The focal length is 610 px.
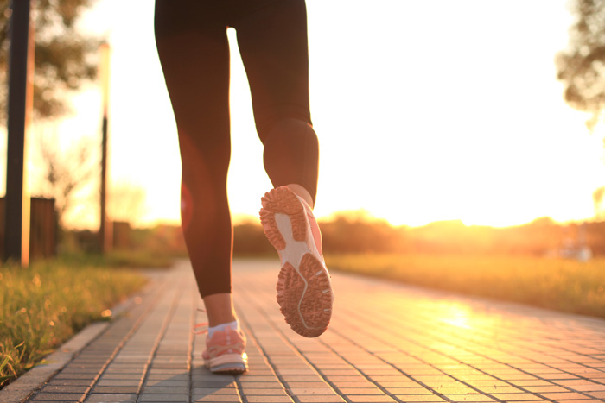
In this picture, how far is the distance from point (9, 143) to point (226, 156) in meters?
5.06

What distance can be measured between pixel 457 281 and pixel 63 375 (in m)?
6.74

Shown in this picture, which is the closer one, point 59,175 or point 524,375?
point 524,375

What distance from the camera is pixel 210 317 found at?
7.66 feet

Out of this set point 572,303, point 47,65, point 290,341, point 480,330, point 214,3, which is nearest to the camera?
point 214,3

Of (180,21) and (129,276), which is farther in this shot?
(129,276)

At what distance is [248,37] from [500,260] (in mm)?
10947

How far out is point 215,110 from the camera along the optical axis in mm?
2191

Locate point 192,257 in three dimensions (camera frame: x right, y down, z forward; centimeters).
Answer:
(-42, 21, 232)

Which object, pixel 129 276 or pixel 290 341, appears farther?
pixel 129 276

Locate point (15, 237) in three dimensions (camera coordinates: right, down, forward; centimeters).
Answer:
(-297, 38, 636)

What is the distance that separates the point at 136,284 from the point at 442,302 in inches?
137

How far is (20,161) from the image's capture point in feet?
21.1

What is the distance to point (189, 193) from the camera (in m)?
2.29

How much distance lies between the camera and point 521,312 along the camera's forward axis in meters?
5.23

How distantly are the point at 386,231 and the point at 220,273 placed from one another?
79.2ft

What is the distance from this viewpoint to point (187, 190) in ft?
7.50

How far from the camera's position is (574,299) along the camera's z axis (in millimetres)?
5547

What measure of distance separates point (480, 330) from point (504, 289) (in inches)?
126

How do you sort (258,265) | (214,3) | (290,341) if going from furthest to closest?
1. (258,265)
2. (290,341)
3. (214,3)

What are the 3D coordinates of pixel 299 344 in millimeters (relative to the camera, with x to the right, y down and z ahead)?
(-16, 748, 3207)

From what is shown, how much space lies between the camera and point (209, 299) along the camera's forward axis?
7.59 feet

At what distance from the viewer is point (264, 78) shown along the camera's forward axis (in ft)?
5.89
